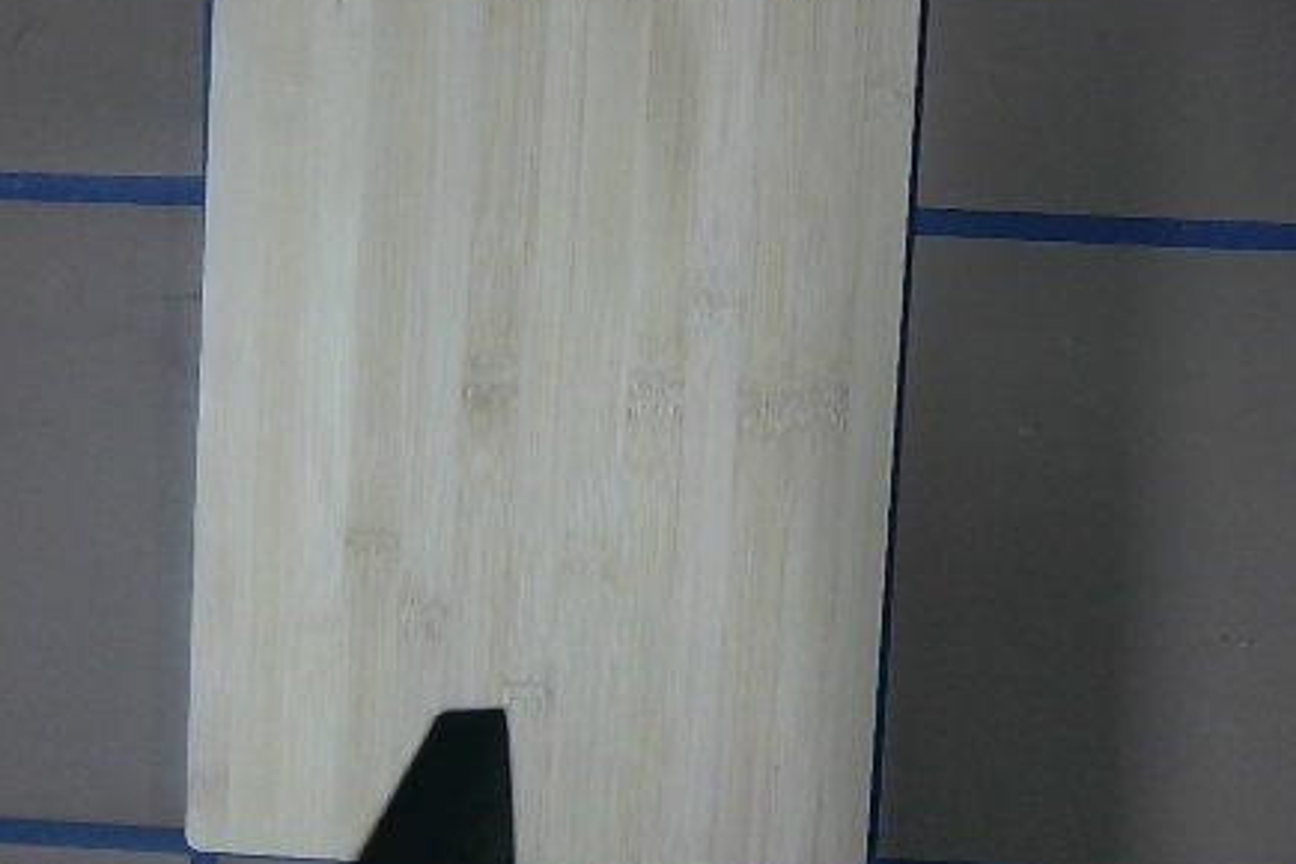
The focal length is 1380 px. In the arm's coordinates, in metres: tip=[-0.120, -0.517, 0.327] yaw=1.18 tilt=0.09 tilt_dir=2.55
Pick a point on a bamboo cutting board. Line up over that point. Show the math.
Bamboo cutting board: at (555, 257)
Where the gripper would land: (840, 388)
Error right in the image: about -0.098 m
Error up in the image: about 0.048 m
Image right, in the arm's axes = (cos(yaw), sin(yaw)) = (cos(1.18), sin(1.18)) = (0.381, 0.925)
Image up, in the arm's axes = (-sin(yaw), cos(yaw)) = (-0.925, 0.381)
Move = error right * image right + error up * image up = -0.098 * (0.381, 0.925) + 0.048 * (-0.925, 0.381) = (-0.082, -0.072) m
New position = tip + move = (-0.120, -0.517) + (-0.082, -0.072) = (-0.202, -0.589) m
Distance to move = sqrt((-0.082)^2 + (-0.072)^2) = 0.109 m
Lined up before moving (within 0.02 m)? 0.109 >= 0.02, so no
